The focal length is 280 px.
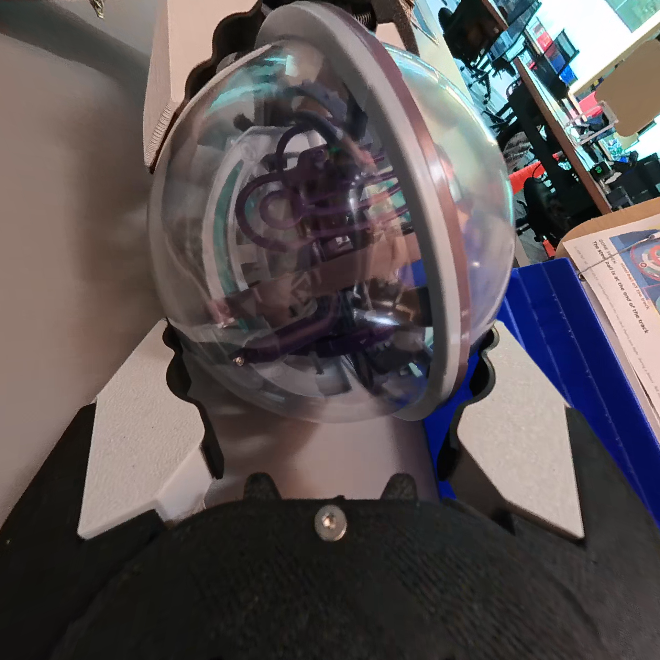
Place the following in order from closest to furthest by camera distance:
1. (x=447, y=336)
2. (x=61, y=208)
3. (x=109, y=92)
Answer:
1. (x=447, y=336)
2. (x=61, y=208)
3. (x=109, y=92)

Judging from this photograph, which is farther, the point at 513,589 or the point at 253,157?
the point at 253,157

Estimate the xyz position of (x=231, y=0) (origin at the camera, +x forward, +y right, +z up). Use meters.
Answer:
(0.114, -0.040, 0.135)

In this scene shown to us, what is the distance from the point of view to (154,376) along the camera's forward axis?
86mm

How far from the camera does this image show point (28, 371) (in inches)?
4.97

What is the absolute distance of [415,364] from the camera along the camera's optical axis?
84 millimetres

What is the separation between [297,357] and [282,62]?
85mm

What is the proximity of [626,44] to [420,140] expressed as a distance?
766.0 centimetres

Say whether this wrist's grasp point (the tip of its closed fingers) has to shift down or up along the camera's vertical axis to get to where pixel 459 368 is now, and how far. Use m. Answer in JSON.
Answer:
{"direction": "down", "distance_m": 0.026}

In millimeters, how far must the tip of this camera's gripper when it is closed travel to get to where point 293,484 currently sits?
114

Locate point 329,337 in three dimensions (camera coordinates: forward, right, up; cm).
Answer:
(8.3, 0.0, -0.2)

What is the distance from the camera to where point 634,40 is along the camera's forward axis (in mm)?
4272

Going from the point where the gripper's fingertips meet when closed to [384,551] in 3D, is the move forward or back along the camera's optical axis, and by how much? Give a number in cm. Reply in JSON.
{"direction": "back", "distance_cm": 10.6}

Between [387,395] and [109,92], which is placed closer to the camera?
[387,395]

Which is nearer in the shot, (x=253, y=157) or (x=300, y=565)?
(x=300, y=565)

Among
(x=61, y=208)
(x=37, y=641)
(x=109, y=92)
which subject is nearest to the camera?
(x=37, y=641)

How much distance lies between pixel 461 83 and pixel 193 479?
99.2 cm

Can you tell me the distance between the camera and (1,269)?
133mm

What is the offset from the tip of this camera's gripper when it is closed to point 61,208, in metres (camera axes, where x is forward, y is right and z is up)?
(0.003, -0.151, 0.054)

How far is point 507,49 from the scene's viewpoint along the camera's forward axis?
3.74 m

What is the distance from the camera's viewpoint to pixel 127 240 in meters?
0.17

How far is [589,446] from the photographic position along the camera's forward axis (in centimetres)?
6.7

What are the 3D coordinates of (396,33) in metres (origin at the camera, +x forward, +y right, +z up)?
(0.154, 0.037, 0.165)

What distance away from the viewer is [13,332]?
128 millimetres

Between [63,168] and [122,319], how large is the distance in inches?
3.90

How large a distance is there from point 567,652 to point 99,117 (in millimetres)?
302

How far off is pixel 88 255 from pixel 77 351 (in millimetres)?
55
